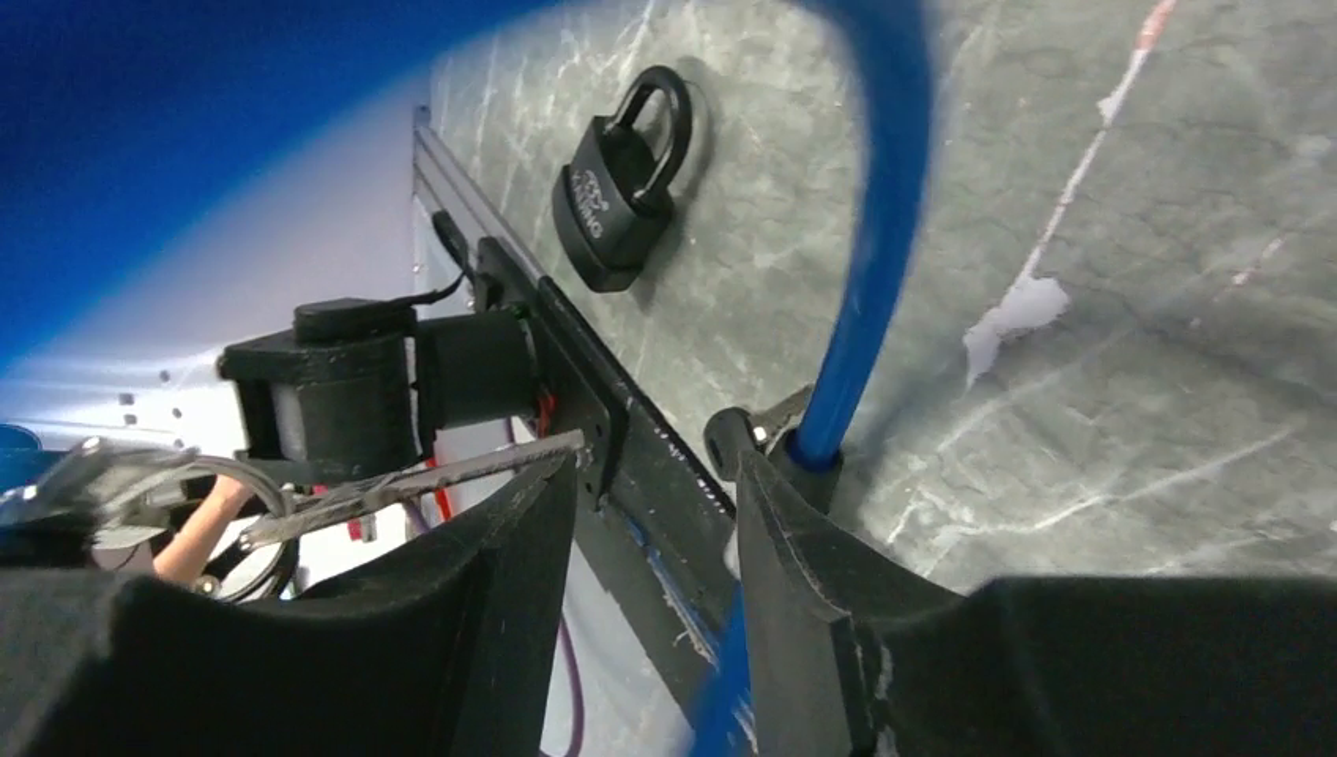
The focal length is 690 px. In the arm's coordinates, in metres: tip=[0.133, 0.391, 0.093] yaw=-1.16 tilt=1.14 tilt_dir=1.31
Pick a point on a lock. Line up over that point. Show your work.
Lock: pixel (610, 190)
Spot straight below the gripper: (907, 404)
Gap right in the image ≈ -0.124 m
Gap up in the image ≈ 0.056 m
Image right, in the arm's axes = (cos(yaw), sin(yaw)) = (cos(-1.16), sin(-1.16)) = (0.399, -0.917)
Image up, in the arm's axes = (-sin(yaw), cos(yaw)) = (0.917, 0.399)
Move = gap right × image right + gap up × image up = -0.124 × (0.399, -0.917) + 0.056 × (0.917, 0.399) = (0.002, 0.136) m
New position = tip + move = (0.133, 0.391) + (0.002, 0.136) = (0.135, 0.527) m
Length of the move = √(0.002² + 0.136²) = 0.136 m
Lined up before the move (within 0.02 m)? 0.136 ≥ 0.02, so no
